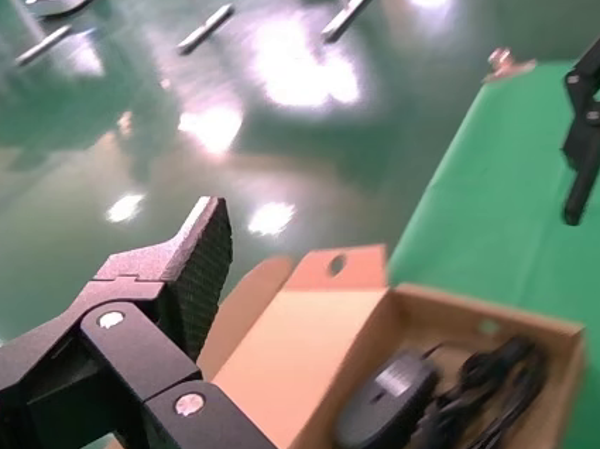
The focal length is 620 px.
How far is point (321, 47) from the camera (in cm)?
289.2
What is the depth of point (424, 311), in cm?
56.0
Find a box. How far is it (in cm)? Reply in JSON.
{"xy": [494, 318], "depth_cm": 51.4}
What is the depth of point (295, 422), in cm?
49.4
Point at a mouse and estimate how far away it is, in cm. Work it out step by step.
Position in the image: (383, 401)
Endpoints: (360, 388), (415, 429)
Apparent span = √((415 - 360)² + (429 - 388)²) = 69 px
Physical span ≈ 5.5 cm
Distance from the camera = focal length · physical span / apparent span = 620 · 5.5 / 69 = 49.4 cm
